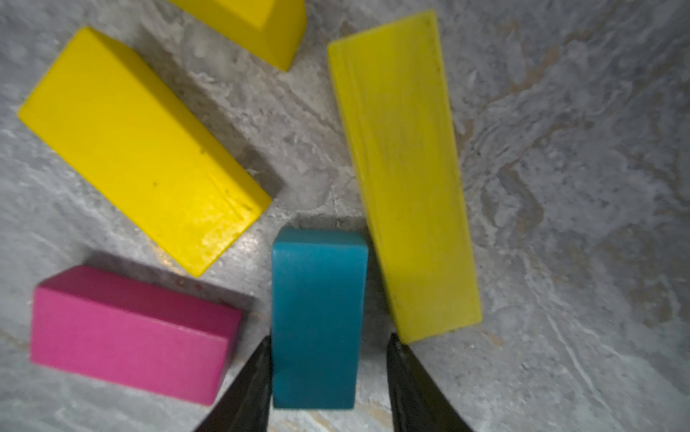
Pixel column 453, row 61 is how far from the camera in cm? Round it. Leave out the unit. 8
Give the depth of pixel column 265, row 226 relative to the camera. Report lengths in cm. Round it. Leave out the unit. 9
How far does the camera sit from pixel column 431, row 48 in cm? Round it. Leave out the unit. 6
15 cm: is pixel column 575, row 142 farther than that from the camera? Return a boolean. false
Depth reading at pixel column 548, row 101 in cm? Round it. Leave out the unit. 8
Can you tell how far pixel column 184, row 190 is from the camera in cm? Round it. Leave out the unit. 7
